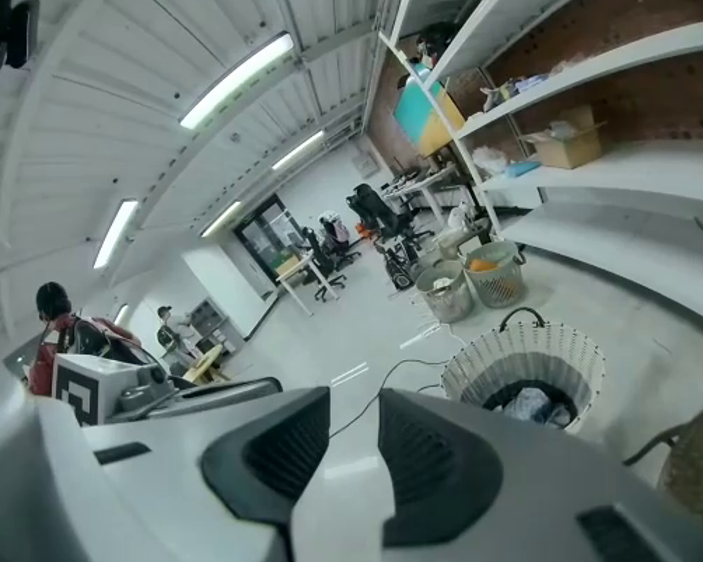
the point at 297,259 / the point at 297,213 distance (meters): 3.1
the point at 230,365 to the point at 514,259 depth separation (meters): 2.6
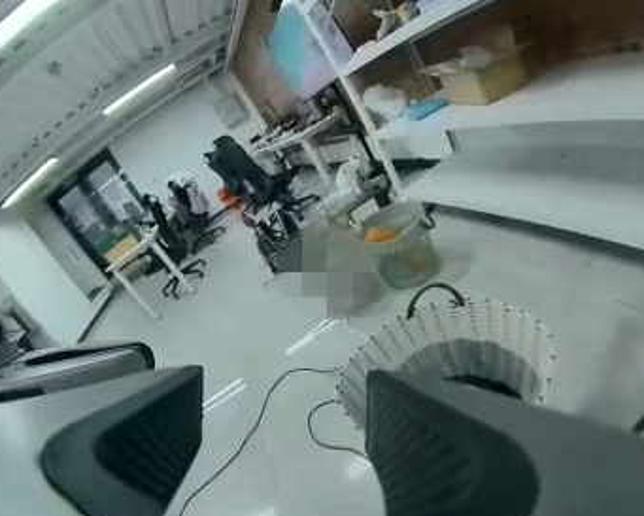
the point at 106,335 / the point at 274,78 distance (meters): 4.4
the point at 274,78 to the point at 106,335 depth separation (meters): 0.5
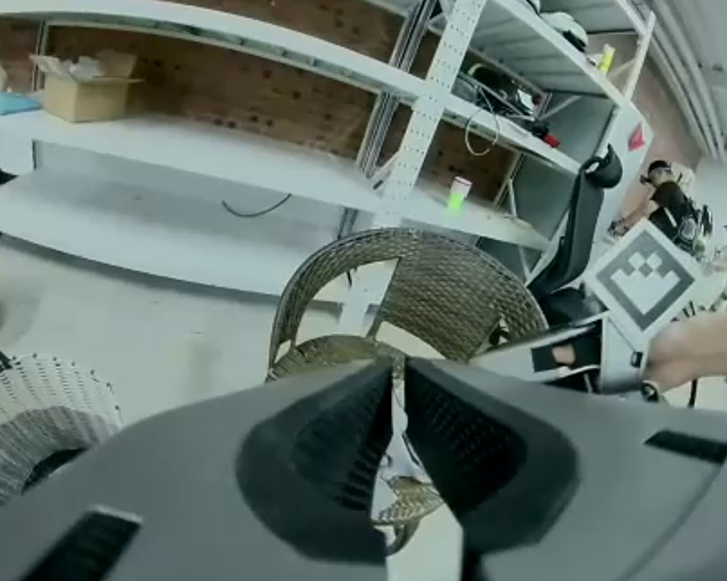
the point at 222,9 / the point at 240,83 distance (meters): 0.4
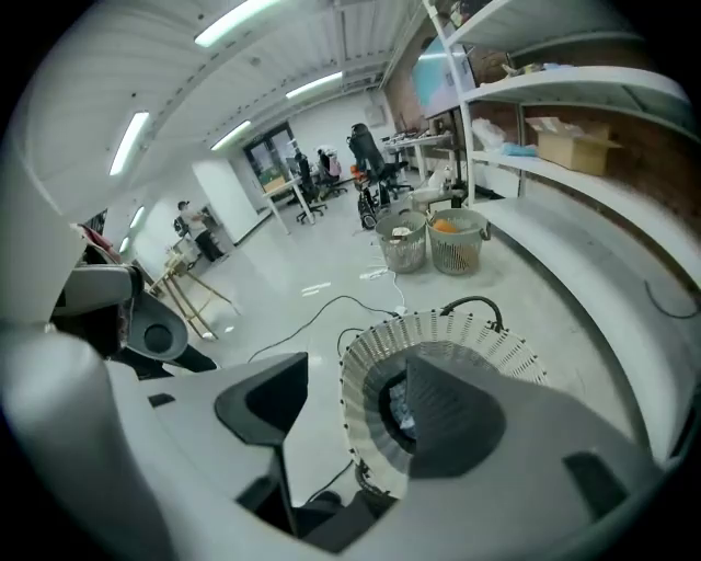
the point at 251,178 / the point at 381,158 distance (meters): 4.7
